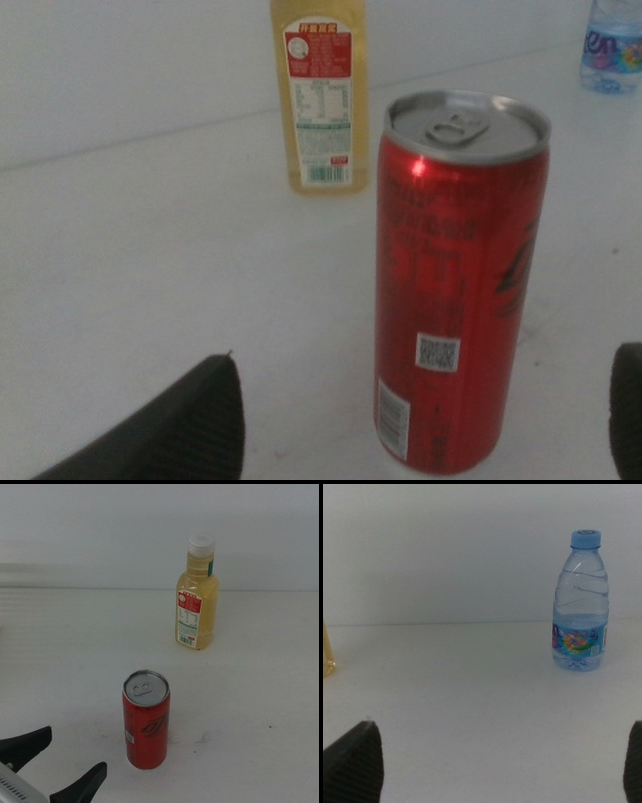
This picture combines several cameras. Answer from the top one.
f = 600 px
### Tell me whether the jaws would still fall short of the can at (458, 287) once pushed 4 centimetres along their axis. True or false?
true

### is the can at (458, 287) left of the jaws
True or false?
false

